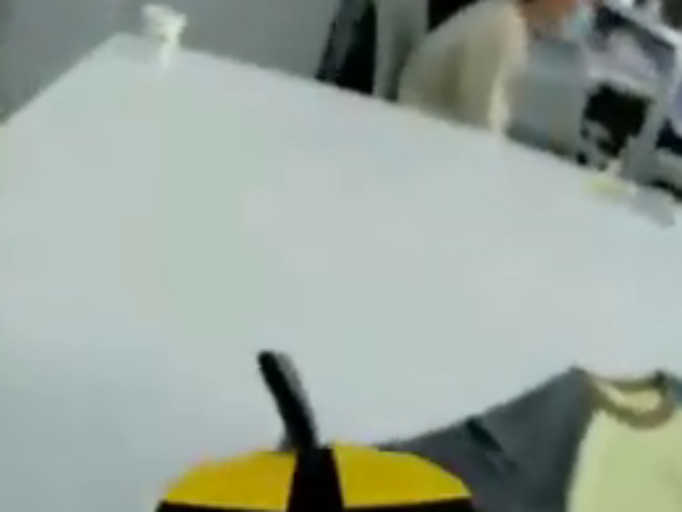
> Which is further off, point 483,185 or point 594,466?
point 483,185
> Tell me how far into the scene point 615,22 sits, measured from the camera. Measure in centimetres. Digits only.
265
> Quick one: depth of point 528,261, in centimetres? Digits only.
65
> Measure how far point 476,95 and point 565,376 are from each other. Measure in centimetres. Digits only.
86
> What's the range from the camera to point 565,376, in centimetres? Digits only.
45
> Which is closer: point 476,95, point 520,434?
point 520,434
